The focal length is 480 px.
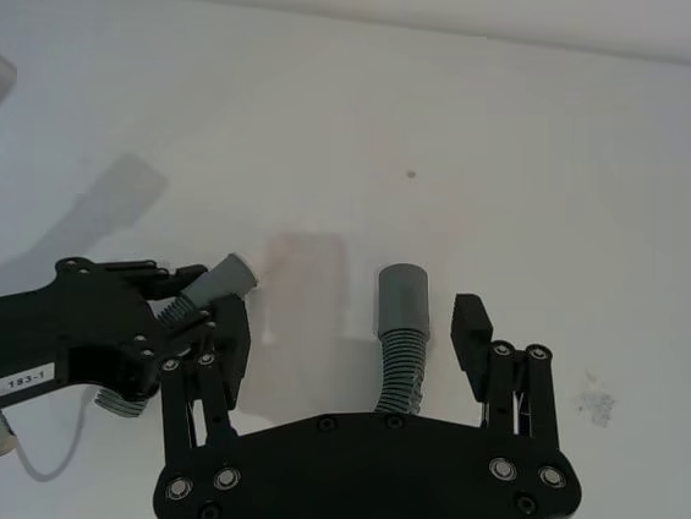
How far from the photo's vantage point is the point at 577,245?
0.307 m

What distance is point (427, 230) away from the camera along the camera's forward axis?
1.050 feet

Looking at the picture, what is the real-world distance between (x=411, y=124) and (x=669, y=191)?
0.181m

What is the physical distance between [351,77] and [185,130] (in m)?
0.141

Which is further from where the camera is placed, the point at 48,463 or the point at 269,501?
the point at 48,463

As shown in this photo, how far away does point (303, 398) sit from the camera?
0.889 ft

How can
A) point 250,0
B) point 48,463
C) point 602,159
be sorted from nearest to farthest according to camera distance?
1. point 48,463
2. point 602,159
3. point 250,0

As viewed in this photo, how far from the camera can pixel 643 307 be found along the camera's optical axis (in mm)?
286

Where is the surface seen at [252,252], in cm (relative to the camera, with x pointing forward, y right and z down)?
(31.8, -6.2, -0.5)

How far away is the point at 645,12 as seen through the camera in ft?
1.110

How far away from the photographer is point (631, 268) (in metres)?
0.298

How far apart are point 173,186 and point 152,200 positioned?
0.058 feet

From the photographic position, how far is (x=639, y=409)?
259 mm

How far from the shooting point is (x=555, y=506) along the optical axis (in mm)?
98

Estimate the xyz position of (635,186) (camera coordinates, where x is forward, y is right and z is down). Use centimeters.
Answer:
(32.6, 19.5, -4.9)

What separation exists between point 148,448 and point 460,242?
0.222m

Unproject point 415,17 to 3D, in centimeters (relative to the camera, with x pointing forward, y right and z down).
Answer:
(39.7, 5.8, -20.2)

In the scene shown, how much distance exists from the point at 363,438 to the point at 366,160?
10.43 inches

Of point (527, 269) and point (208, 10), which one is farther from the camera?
point (208, 10)

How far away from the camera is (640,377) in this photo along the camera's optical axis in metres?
0.267

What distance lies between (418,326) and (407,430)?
0.453 ft

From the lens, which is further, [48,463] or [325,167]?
[325,167]

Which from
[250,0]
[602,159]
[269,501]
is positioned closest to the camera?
[269,501]
